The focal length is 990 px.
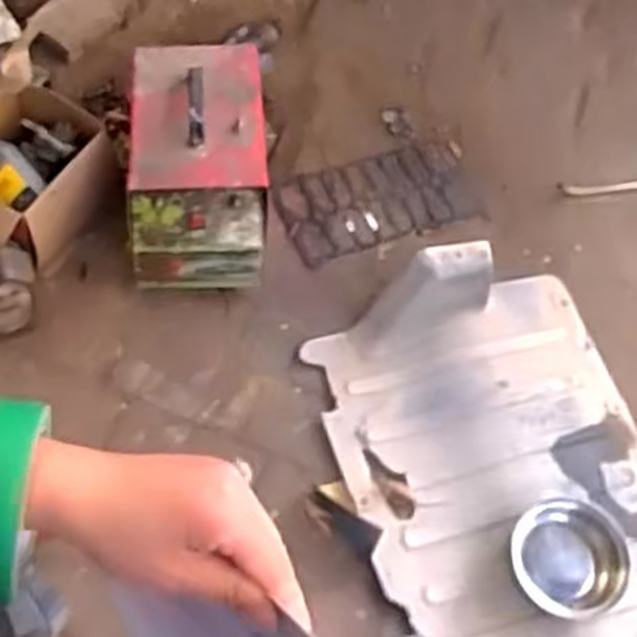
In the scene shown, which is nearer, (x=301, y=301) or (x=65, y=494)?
(x=65, y=494)

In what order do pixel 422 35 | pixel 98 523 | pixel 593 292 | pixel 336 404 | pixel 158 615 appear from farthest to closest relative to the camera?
pixel 422 35 → pixel 593 292 → pixel 336 404 → pixel 158 615 → pixel 98 523

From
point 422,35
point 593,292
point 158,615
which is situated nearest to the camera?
point 158,615

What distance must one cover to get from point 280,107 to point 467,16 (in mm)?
470

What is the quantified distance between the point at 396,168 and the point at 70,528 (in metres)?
1.451

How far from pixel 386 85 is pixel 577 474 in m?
0.805

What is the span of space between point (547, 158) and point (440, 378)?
525mm

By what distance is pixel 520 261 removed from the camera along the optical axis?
1815 mm

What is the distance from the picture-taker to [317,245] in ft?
5.755

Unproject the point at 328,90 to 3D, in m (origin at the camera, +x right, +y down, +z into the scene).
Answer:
(0.020, -0.446, 1.926)

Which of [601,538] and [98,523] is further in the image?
[601,538]

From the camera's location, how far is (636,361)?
1.771m

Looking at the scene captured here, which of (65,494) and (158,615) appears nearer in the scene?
(65,494)

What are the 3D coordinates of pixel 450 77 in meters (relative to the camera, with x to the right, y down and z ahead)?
(0.258, -0.477, 1.971)

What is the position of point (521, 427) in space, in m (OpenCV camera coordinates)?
(0.314, 0.168, 1.635)

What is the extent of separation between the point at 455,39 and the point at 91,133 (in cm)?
80.6

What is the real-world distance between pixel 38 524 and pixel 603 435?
1.327m

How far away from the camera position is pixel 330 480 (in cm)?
157.0

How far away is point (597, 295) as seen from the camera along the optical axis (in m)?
1.817

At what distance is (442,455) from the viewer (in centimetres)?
160.7

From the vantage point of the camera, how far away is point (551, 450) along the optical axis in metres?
1.632

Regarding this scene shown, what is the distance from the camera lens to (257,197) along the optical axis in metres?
1.497

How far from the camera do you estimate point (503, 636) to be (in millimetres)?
1510
